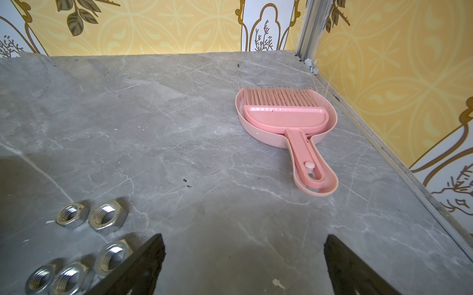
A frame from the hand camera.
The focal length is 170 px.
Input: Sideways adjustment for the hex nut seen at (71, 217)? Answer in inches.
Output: left: 6.3
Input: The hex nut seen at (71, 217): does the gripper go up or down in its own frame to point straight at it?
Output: down
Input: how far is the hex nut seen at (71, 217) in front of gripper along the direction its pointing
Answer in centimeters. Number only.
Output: 4.7
